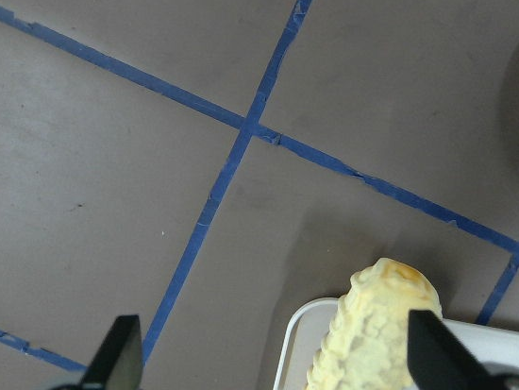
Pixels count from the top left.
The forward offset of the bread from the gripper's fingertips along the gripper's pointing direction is 13.2 cm.
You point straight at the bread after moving 7.2 cm right and 9.0 cm down.
